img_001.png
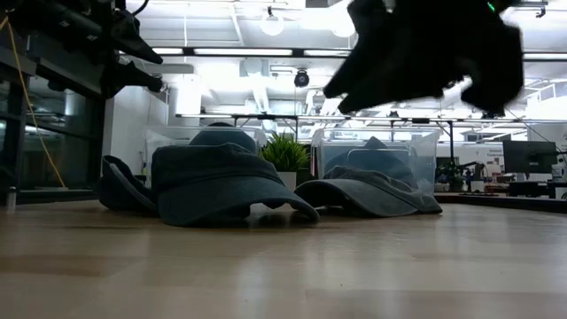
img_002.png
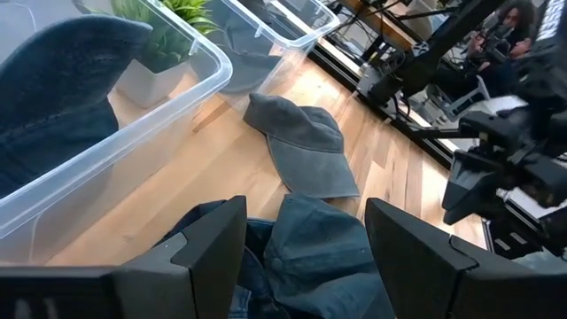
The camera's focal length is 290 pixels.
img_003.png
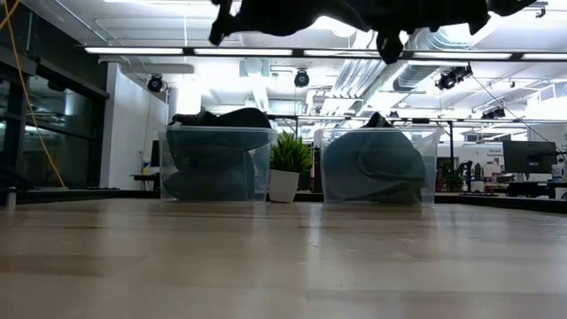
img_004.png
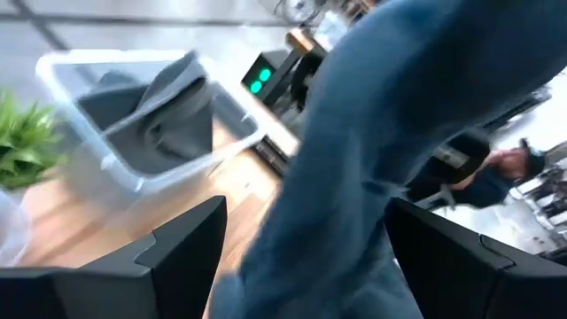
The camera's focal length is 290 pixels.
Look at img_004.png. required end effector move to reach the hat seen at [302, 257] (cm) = left 0.5, down 0.3 and back 2.3
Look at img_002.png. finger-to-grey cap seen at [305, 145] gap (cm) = 33.4
